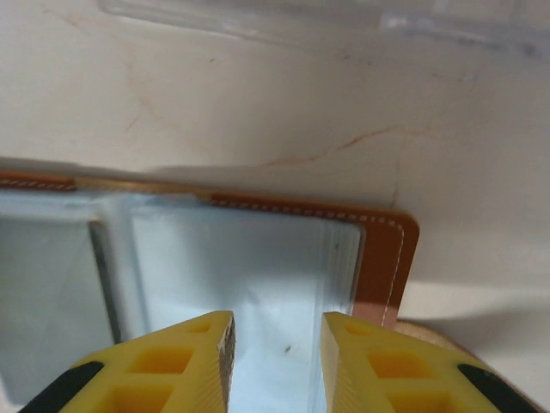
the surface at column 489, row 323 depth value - 10.7 cm
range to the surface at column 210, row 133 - 9.3 cm
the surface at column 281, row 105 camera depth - 8.8 cm
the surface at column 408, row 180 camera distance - 9.2 cm
